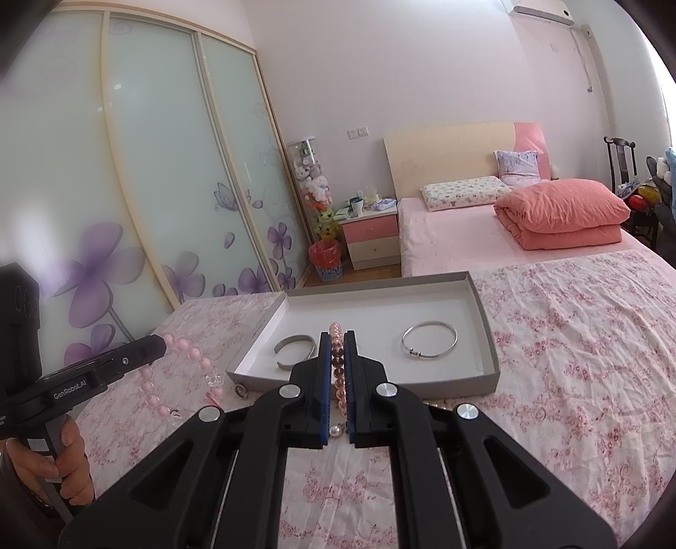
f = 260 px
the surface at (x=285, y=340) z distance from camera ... 0.38 m
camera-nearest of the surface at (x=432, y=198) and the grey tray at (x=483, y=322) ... the grey tray at (x=483, y=322)
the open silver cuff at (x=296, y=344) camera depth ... 0.38 m
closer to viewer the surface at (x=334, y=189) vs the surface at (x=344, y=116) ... the surface at (x=344, y=116)
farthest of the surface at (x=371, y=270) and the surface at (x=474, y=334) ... the surface at (x=371, y=270)
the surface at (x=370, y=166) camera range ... 2.11 m
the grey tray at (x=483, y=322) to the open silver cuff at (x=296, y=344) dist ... 0.26 m
